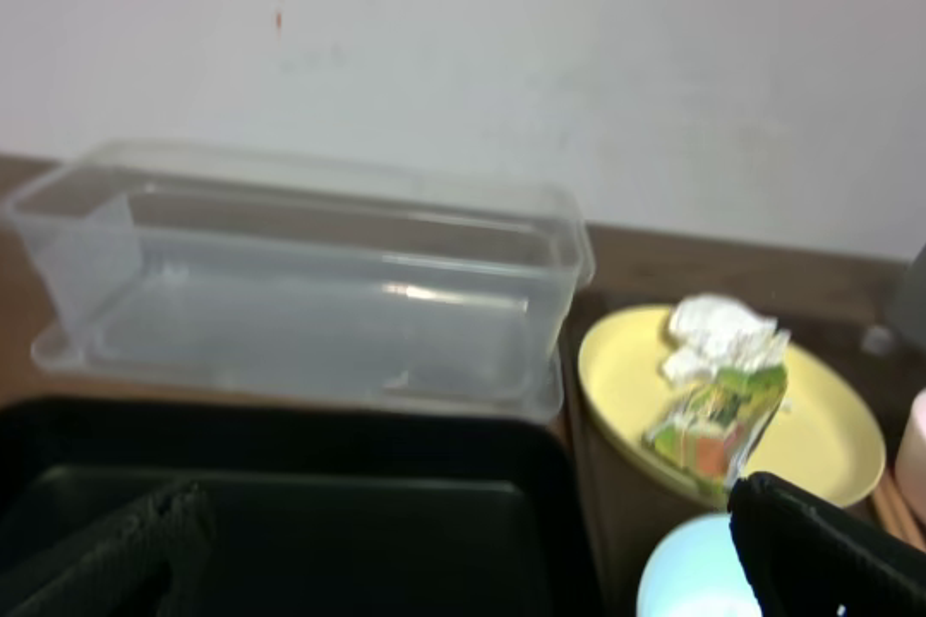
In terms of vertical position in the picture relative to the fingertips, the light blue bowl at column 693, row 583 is further down.
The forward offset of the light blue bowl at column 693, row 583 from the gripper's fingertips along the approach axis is 9.4 centimetres.
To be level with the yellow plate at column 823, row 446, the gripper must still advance 20.5 centimetres.
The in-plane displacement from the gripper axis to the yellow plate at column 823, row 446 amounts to 22.5 centimetres to the right and 15.9 centimetres down.
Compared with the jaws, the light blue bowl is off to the right.
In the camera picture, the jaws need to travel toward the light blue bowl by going down.
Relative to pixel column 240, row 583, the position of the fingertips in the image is higher.
